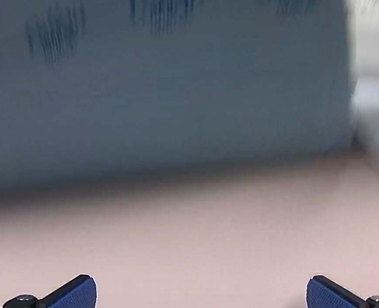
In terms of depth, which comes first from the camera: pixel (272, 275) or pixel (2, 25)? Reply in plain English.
Comparing pixel (272, 275) with pixel (2, 25), the nearer to the camera is pixel (272, 275).
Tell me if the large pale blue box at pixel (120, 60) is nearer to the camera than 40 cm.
Yes
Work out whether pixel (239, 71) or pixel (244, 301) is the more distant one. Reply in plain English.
Between pixel (239, 71) and pixel (244, 301), the one lying at greater depth is pixel (239, 71).
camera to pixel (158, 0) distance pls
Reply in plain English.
The scene depth at pixel (158, 0) is 21.0 cm.
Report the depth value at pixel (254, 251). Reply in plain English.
Pixel (254, 251) lies at roughly 18.4 cm from the camera.
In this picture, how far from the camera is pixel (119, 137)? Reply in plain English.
The range from the camera to pixel (119, 137) is 26.4 cm.
